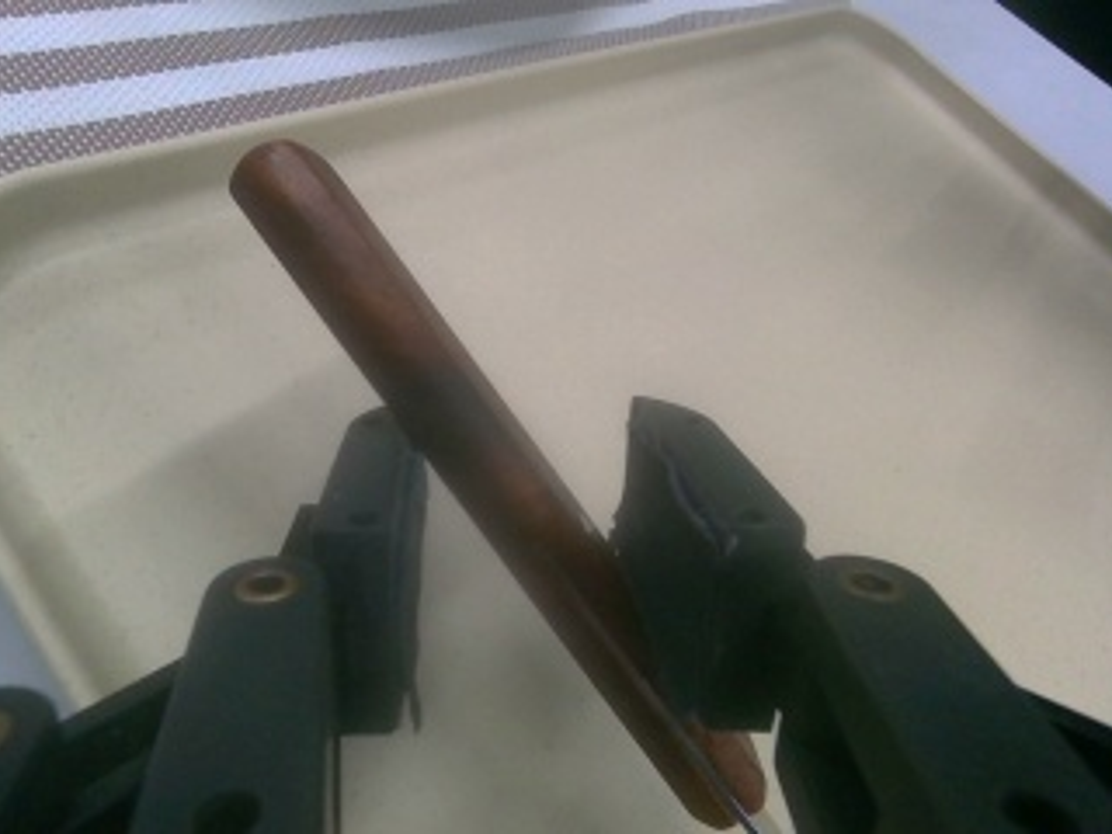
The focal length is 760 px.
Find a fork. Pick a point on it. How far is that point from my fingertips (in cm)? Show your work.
Where the fingertips would meet: at (516, 467), depth ≈ 11.4 cm
Fork: at (446, 401), depth ≈ 8.2 cm
Forward = object depth − fingertip depth = 8.2 − 11.4 = -3.2 cm
Right of the fingertips ≈ -1.0 cm
Down from the fingertips ≈ -0.9 cm
Straight-line distance = √(forward² + right² + down²) = √((-3.2)² + (-1.0)² + (-0.9)²) = 3.5 cm
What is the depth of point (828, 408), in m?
0.185
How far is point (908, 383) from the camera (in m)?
0.203
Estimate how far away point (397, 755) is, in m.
0.107
